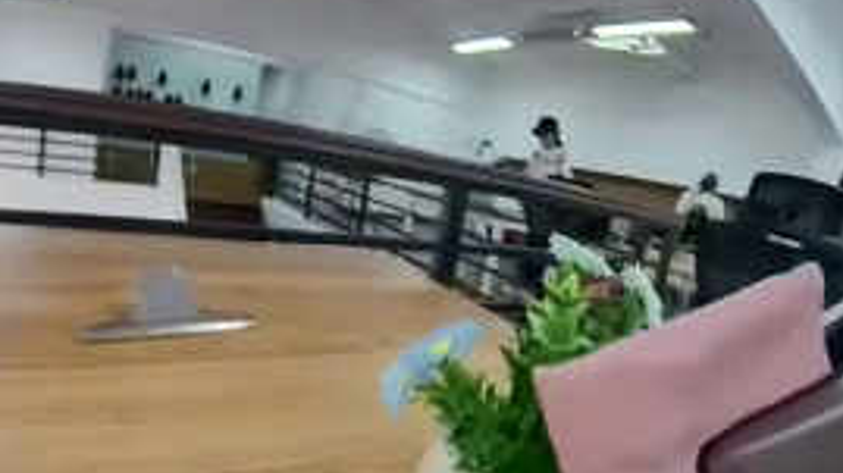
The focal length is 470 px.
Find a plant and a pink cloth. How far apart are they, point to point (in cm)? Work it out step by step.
Plant: pixel (584, 305), depth ~ 20.7 cm
Pink cloth: pixel (631, 411), depth ~ 14.8 cm
Offset in the image plane ~ 3.0 cm
Depth offset = 20.7 - 14.8 = 5.9 cm
Total distance = sqrt(offset in the image plane**2 + depth offset**2) = sqrt(3.0**2 + 5.9**2) = 6.6 cm
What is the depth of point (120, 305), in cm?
45.4
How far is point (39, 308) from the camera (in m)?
0.391
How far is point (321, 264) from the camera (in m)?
0.826
